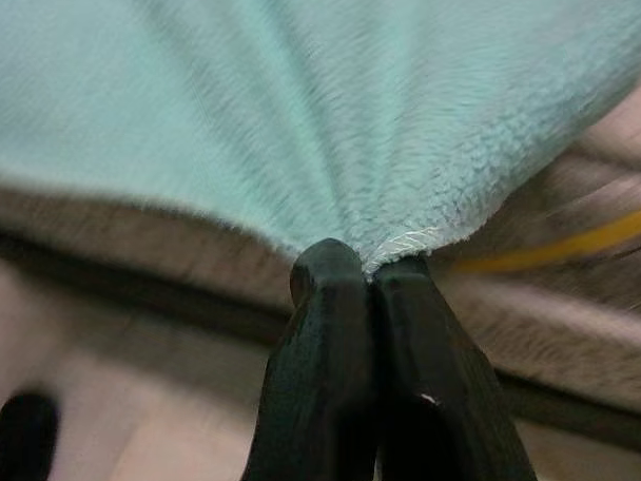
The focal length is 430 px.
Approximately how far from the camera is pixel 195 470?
0.493 metres

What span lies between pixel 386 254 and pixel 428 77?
49 millimetres

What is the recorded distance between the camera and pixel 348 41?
10.9 cm

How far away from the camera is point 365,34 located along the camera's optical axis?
109 mm

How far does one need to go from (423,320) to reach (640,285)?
13.9 centimetres

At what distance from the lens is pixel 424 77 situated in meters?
0.105

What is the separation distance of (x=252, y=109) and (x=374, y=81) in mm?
31

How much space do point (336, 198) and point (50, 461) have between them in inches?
22.59

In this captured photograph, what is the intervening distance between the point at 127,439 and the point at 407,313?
0.550 m

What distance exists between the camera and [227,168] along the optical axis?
108mm

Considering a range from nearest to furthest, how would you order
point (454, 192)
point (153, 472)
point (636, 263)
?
point (454, 192) < point (636, 263) < point (153, 472)

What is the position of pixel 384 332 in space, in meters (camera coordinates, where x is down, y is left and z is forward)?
(0.015, -0.010, 0.069)

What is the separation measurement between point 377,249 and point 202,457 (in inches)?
19.76

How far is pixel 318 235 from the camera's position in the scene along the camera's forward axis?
0.312 ft

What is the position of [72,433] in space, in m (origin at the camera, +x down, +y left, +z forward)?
(0.228, 0.294, 0.514)

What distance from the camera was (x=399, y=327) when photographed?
66 mm

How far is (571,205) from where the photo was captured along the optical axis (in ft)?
0.423

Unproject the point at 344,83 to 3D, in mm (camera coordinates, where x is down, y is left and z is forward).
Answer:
(-39, -6, 107)

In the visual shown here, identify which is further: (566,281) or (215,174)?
(566,281)

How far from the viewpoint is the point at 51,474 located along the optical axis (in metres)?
0.501

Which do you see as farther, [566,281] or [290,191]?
[566,281]

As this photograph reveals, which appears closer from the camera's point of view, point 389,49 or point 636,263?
point 389,49

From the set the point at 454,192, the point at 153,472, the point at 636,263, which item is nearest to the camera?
the point at 454,192
